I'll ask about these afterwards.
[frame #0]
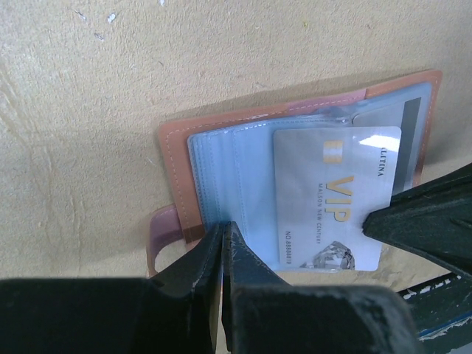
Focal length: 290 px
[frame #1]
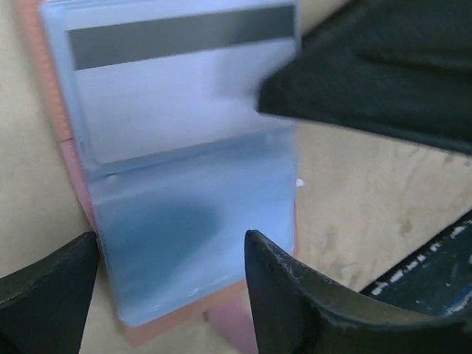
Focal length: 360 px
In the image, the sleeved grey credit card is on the left.
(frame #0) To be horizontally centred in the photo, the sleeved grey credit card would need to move left.
